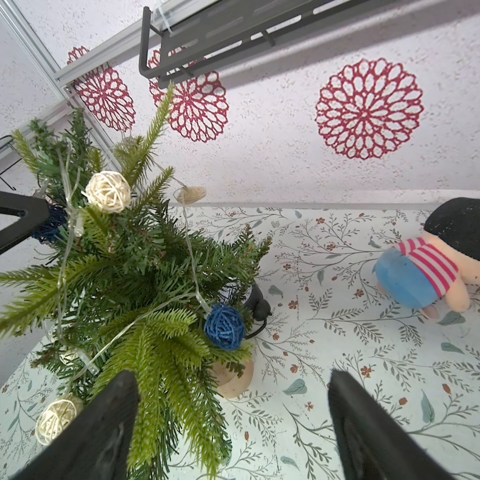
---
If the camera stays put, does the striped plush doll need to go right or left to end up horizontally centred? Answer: Left.
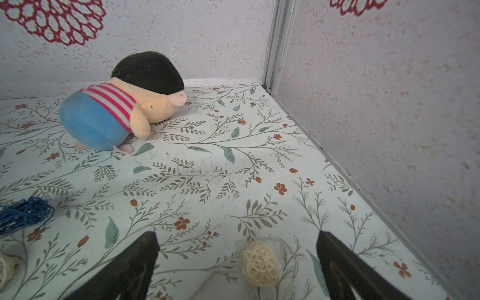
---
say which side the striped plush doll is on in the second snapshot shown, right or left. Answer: Left.
